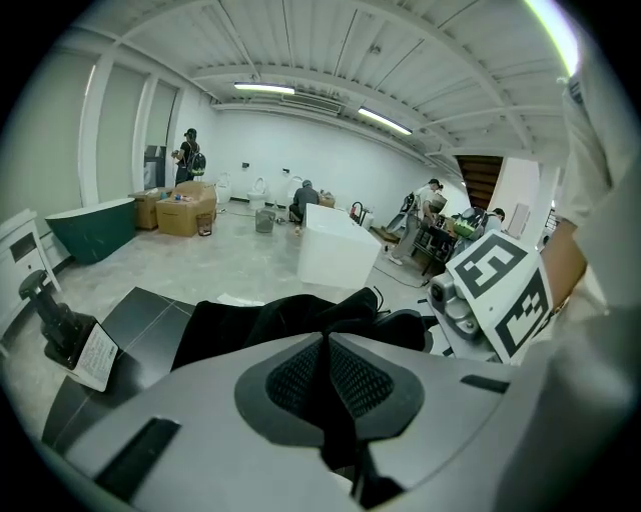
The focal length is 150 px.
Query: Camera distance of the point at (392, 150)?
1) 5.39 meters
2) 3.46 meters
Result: 2) 3.46 meters
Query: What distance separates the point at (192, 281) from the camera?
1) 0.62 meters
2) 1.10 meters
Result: 2) 1.10 meters
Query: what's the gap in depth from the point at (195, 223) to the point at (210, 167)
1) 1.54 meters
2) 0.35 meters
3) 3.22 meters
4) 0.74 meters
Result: 1) 1.54 meters
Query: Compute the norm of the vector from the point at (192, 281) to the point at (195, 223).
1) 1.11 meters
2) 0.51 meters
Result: 1) 1.11 meters
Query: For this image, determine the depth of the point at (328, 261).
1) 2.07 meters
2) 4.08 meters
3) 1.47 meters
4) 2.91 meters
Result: 3) 1.47 meters
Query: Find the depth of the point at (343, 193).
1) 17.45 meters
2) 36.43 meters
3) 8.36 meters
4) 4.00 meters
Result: 4) 4.00 meters
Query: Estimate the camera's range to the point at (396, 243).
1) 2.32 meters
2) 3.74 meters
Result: 2) 3.74 meters
